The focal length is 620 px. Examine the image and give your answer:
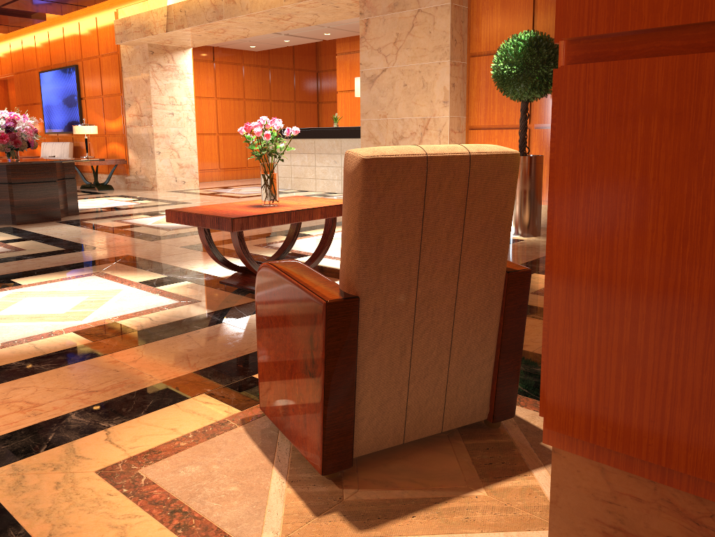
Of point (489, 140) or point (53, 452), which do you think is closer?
point (53, 452)

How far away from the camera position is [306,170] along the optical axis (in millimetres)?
11361

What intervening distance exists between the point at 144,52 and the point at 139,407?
419 inches

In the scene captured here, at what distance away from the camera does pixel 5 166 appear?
7.30 m

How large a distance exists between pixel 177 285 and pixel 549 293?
336 centimetres

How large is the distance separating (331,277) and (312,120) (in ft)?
40.6

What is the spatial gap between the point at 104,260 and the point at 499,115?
4.31 m

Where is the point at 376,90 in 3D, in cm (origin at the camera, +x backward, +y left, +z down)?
(-751, -23, -186)

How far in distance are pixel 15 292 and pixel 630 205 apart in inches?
160

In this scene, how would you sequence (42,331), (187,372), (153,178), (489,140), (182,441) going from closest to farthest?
(182,441)
(187,372)
(42,331)
(489,140)
(153,178)

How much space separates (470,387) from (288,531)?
2.39 feet

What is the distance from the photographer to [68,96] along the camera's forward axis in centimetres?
1378

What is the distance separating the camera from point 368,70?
7.55m

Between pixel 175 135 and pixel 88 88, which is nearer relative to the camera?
pixel 175 135

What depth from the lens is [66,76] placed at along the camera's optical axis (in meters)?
13.7

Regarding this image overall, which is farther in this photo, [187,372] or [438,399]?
[187,372]

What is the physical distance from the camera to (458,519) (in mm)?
1621

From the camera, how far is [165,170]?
12024 mm

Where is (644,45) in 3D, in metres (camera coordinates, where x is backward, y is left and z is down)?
(-1.12, -0.52, -0.36)

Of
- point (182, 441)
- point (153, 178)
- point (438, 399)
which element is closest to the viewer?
point (438, 399)

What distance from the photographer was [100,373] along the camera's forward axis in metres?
2.66

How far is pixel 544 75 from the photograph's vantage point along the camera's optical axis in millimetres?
5710

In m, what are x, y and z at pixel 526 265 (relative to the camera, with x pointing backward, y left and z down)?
(-4.75, -1.30, 0.17)
